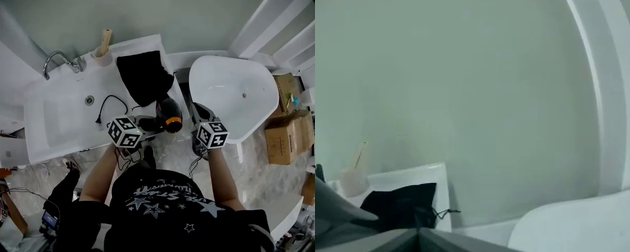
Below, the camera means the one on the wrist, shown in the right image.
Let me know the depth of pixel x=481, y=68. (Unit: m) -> 0.701 m
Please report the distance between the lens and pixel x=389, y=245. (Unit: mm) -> 61 mm
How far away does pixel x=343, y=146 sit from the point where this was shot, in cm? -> 57.5 cm
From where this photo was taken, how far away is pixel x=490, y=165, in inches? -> 28.2 in
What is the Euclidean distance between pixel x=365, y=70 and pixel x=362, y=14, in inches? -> 12.4 in
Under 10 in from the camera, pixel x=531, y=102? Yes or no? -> no
